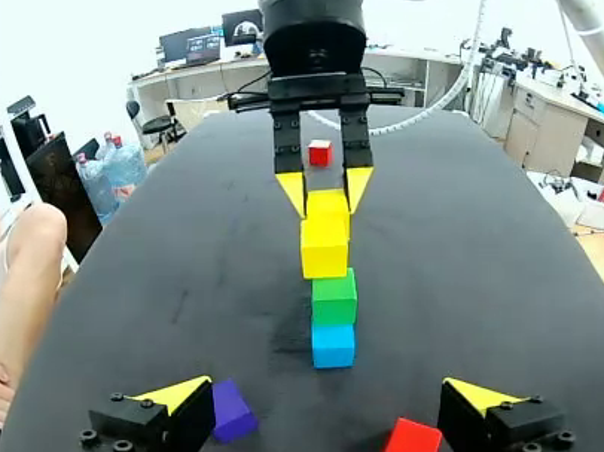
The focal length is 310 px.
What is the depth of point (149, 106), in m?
2.37
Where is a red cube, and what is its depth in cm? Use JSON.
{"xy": [411, 448], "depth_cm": 16.3}
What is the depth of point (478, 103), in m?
2.22
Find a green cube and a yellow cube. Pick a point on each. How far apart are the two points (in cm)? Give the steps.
Green cube: pixel (332, 295), depth ≈ 21.1 cm
Yellow cube: pixel (326, 246), depth ≈ 20.3 cm
Gap in the image plane ≈ 3.3 cm
Depth gap = 21.1 − 20.3 = 0.8 cm
Total distance = √(gap in the image plane² + depth gap²) = √(3.3² + 0.8²) = 3.4 cm
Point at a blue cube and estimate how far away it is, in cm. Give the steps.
Location: (332, 342)
Edges: (313, 346), (354, 346)
Apparent span = 354 − 313 = 41 px
Real span ≈ 2.9 cm
Depth = focal length × real span / apparent span = 310 × 2.9 / 41 = 21.9 cm
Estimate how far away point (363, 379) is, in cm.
22.8
